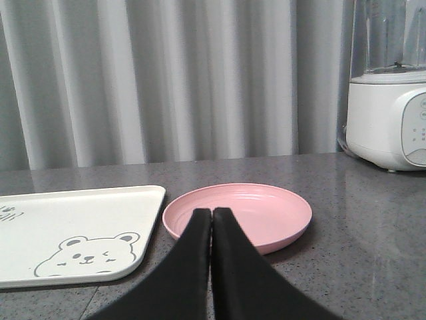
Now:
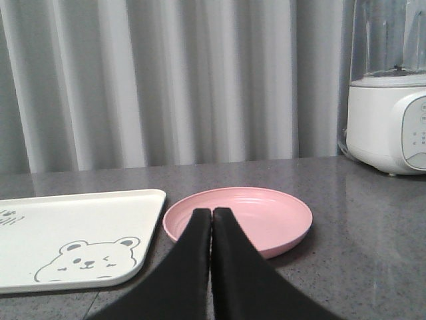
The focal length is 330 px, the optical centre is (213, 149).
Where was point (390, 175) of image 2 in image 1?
[389, 171]
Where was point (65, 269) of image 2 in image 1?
[65, 264]
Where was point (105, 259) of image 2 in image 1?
[105, 254]
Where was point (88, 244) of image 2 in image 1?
[87, 239]
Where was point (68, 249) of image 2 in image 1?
[67, 245]
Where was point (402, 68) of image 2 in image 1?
[402, 65]
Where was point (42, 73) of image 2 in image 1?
[41, 70]
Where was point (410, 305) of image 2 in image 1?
[409, 299]
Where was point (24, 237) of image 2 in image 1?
[24, 232]
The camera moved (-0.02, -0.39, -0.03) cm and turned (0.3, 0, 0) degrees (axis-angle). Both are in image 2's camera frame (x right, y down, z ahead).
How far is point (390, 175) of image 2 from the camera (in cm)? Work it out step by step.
In image 1: (389, 171)
Lens distortion: small
With the camera's turn undone = (389, 171) rotated by (-0.3, 0, 0) degrees = (389, 173)
Disparity in y = 173 - 175 = -2 px, too small to triangulate
Depth by eye ≈ 63.1 cm
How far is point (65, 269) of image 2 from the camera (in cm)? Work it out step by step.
In image 1: (65, 264)
Lens distortion: small
With the camera's turn undone = (65, 264) rotated by (-0.3, 0, 0) degrees = (65, 266)
Disparity in y = 266 - 269 = -3 px, too small to triangulate
Depth by eye ≈ 39.0 cm
